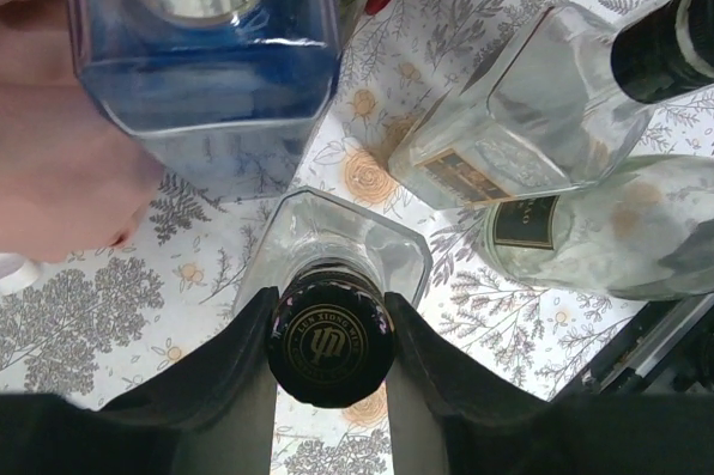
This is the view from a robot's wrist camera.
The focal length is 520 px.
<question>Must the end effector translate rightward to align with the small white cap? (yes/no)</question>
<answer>No.</answer>
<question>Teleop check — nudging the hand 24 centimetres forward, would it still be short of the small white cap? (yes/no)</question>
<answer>No.</answer>
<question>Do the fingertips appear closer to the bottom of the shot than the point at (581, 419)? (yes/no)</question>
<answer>No.</answer>
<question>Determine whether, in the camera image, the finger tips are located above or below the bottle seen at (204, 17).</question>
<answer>Below.</answer>
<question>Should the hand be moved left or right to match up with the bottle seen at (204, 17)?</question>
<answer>Left.</answer>
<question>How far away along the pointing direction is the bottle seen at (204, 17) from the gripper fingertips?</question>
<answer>Around 1.4 centimetres.</answer>
